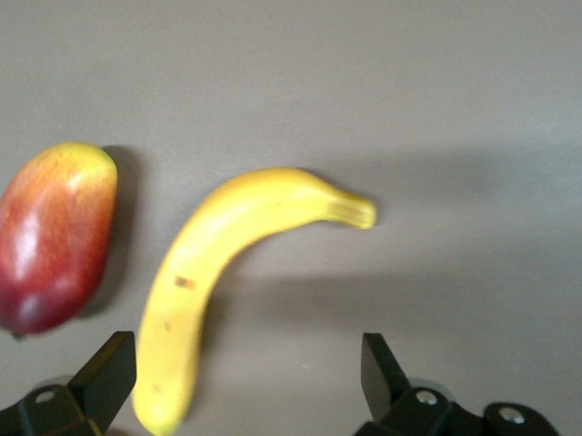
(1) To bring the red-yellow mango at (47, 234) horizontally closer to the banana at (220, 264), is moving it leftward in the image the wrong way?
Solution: Yes
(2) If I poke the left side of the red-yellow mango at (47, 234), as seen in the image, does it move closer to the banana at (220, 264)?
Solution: Yes
